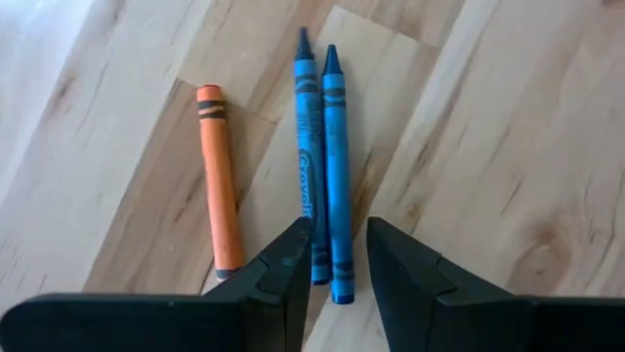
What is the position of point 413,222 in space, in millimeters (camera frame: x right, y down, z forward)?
(37, 16, 117)

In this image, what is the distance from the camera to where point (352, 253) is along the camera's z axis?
11.4cm

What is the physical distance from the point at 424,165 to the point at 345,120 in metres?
0.034

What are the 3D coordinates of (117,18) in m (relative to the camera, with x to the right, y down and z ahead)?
(-0.077, -0.063, 0.122)

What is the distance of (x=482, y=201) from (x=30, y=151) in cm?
17.6

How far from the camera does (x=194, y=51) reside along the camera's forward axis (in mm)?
121

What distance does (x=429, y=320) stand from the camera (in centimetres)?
6.2

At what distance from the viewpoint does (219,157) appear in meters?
0.115

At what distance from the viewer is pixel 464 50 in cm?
11.6

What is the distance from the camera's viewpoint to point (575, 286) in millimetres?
114

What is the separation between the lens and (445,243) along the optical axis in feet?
0.382

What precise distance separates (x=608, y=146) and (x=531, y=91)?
0.034m

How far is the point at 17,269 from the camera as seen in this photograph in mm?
125

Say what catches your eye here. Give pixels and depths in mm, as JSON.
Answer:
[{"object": "orange crayon", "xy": [220, 176], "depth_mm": 114}, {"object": "blue crayon", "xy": [334, 186], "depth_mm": 112}]

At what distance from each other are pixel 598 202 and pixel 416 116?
0.073m
